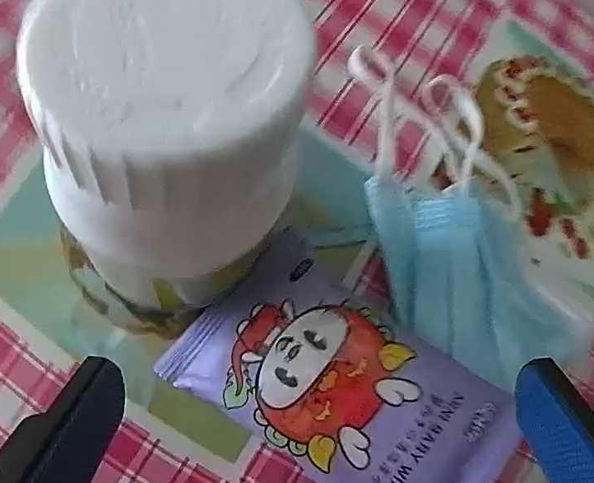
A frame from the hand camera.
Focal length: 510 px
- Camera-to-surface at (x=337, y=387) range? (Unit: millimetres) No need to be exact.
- About 138 mm.
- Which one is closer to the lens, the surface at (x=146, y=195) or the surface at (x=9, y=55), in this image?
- The surface at (x=146, y=195).
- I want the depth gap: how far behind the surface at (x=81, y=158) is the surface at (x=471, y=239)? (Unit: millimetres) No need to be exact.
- About 96 mm.
